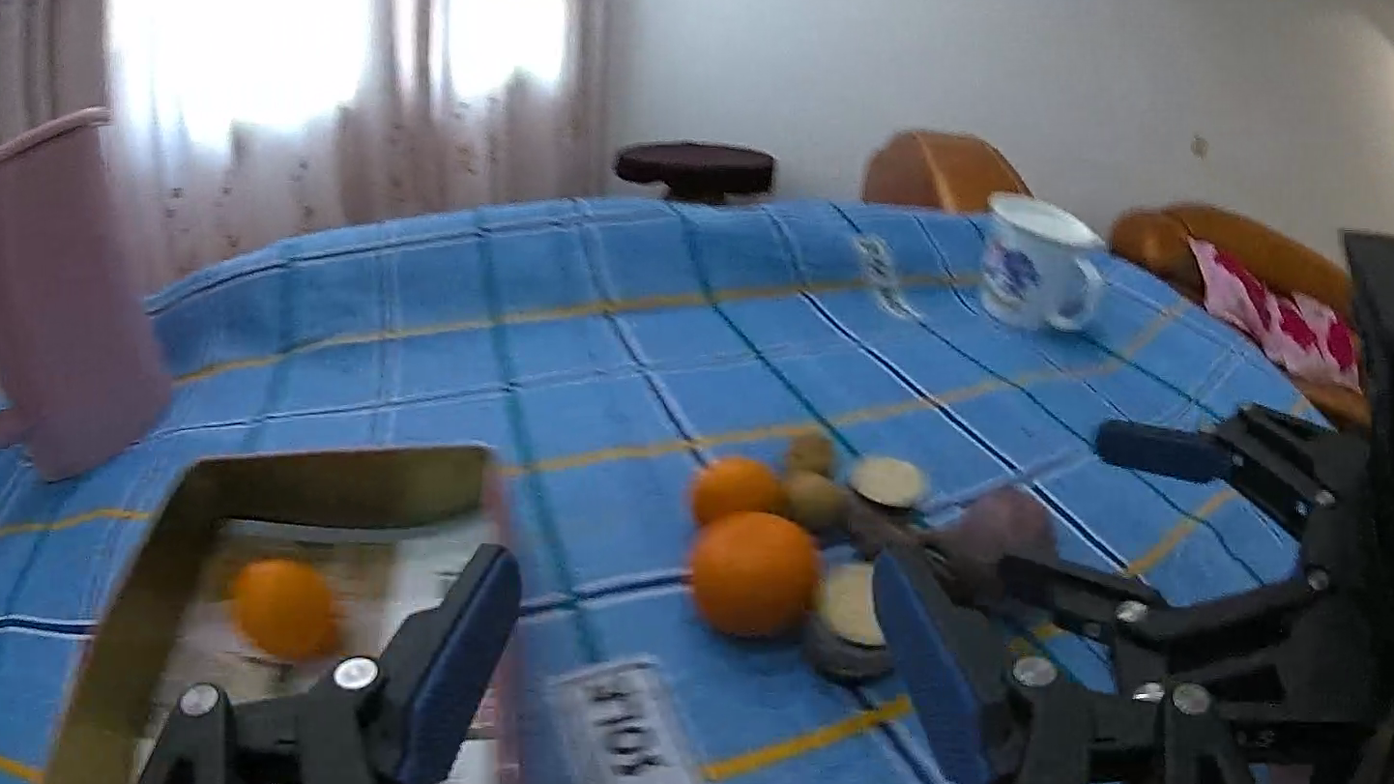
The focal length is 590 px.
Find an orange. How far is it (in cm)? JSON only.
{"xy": [756, 566], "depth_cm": 18.4}
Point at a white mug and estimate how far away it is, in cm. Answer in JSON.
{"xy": [1040, 281], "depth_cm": 42.0}
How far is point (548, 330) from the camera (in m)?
0.381
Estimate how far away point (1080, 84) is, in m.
1.903
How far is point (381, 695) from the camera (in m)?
0.067
